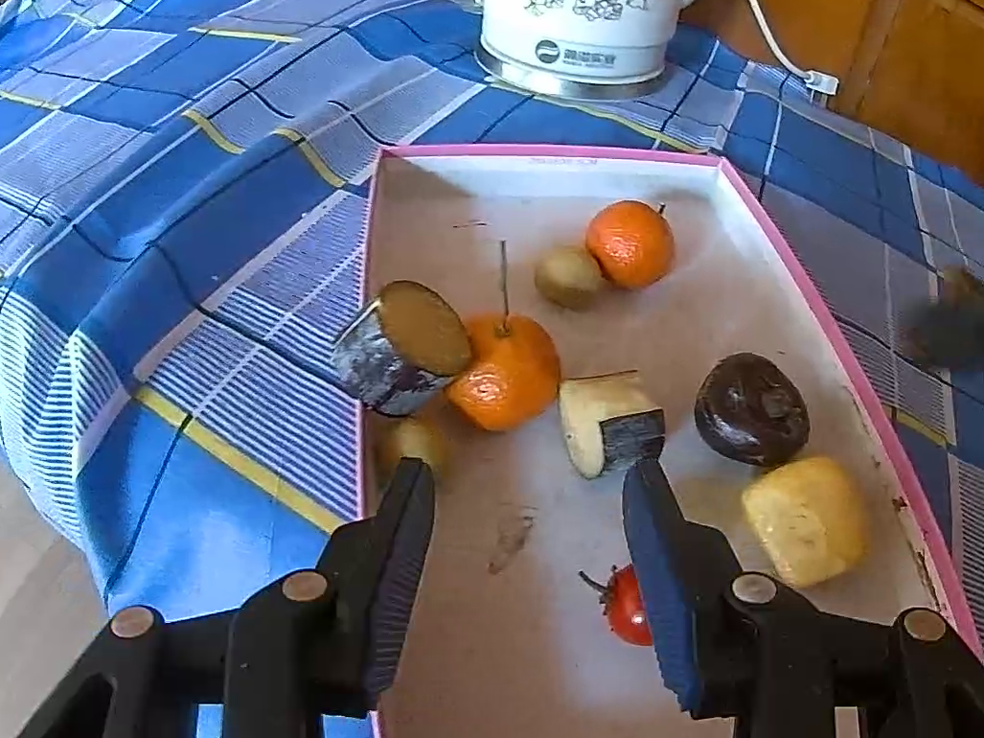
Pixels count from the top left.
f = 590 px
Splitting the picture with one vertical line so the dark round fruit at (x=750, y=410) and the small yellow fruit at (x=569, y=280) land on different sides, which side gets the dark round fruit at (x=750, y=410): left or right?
right
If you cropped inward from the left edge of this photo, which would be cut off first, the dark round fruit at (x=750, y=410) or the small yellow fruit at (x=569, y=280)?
the small yellow fruit
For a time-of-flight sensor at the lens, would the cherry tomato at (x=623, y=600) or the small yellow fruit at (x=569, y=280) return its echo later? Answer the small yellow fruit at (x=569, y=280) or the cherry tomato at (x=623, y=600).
the small yellow fruit
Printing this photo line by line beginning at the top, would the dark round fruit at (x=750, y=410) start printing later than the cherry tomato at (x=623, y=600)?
no
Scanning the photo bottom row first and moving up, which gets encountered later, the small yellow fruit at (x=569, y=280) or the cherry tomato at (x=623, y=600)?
the small yellow fruit
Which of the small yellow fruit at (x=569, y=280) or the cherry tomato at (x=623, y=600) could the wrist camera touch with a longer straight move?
the small yellow fruit
